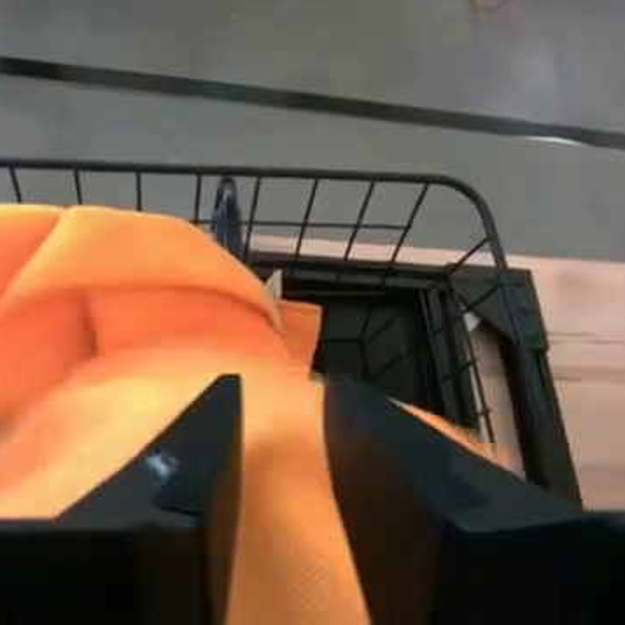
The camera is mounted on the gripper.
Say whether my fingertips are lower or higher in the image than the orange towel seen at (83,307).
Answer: lower
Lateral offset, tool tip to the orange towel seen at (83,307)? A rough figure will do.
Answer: left by 3 in
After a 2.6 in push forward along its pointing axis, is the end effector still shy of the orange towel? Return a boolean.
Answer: true
